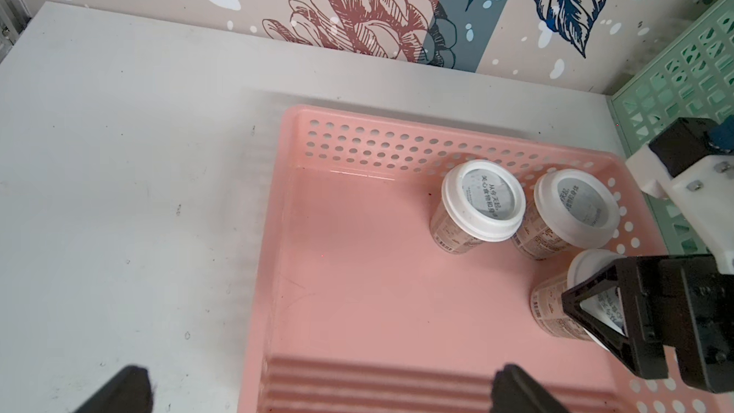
I need to move sideways to line up with the pink basket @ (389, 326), and the move is 6.0 centimeters right.
The gripper's remaining advance to be level with the small cup @ (480, 211) is 20.9 centimeters.
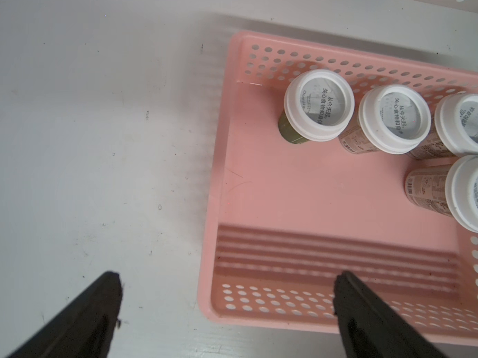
I need to move sideways to line up with the Chobani cup @ (475, 190), and the move is 25.1 centimeters right.
The gripper's remaining advance to be level with the pink basket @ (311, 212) is 16.4 centimeters.
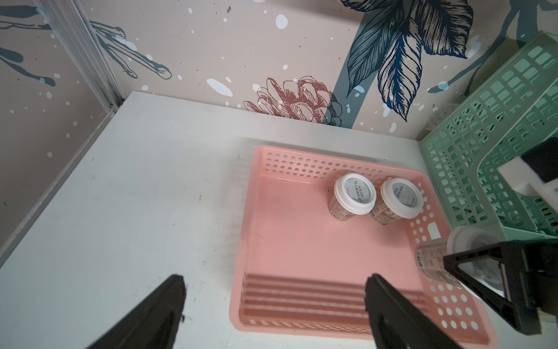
I need to move sideways to line up with the Chobani cup @ (353, 199), and the move is 13.5 centimeters right.
The gripper's remaining advance to be level with the Chobani cup @ (353, 199) is 22.0 centimeters.
